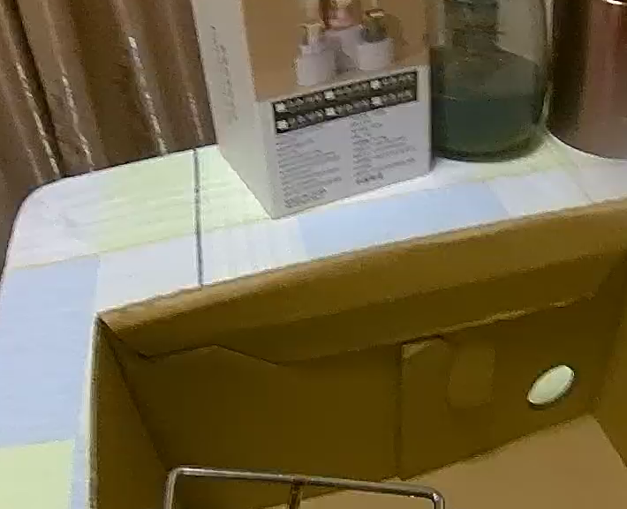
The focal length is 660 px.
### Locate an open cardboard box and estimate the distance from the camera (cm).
column 370, row 272, 22.0 cm

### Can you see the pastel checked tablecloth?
yes

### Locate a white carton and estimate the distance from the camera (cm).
column 326, row 69, 42.9 cm

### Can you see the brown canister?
yes

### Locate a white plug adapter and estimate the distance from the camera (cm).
no white plug adapter in view

